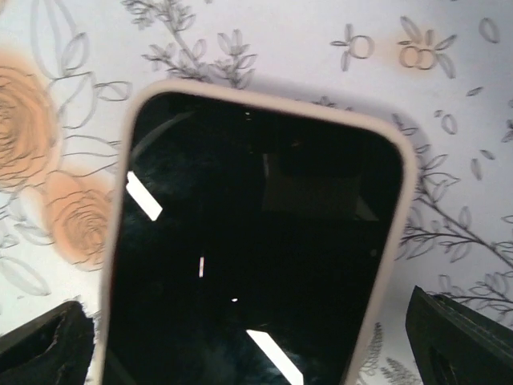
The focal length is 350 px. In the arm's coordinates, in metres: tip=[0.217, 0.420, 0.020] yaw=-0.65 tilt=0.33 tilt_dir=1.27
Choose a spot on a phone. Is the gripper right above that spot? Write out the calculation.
Phone: pixel (252, 241)
Spot straight below the gripper: (258, 308)
Error right in the image ≈ -0.002 m
Error up in the image ≈ 0.020 m
Image right, in the arm's axes = (cos(yaw), sin(yaw)) = (cos(-0.65), sin(-0.65)) = (0.796, -0.605)
Image up, in the arm's axes = (-sin(yaw), cos(yaw)) = (0.605, 0.796)
Move = error right × image right + error up × image up = -0.002 × (0.796, -0.605) + 0.020 × (0.605, 0.796) = (0.011, 0.017) m
Goal = tip + move = (0.217, 0.420) + (0.011, 0.017) = (0.228, 0.437) m
Distance to move = √(0.011² + 0.017²) = 0.02025 m
Lined up (within 0.02 m)? 0.02025 ≥ 0.02, so no
